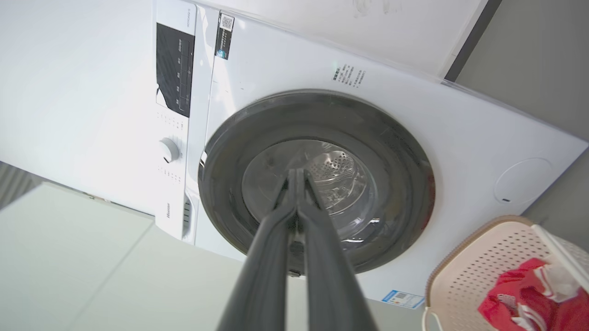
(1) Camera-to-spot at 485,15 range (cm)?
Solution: It's about 76.4 centimeters away.
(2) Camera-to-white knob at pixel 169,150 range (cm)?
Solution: It's about 49.6 centimeters away.
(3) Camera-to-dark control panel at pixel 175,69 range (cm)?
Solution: It's about 42.0 centimeters away.
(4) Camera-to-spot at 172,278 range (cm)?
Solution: It's about 119.0 centimeters away.
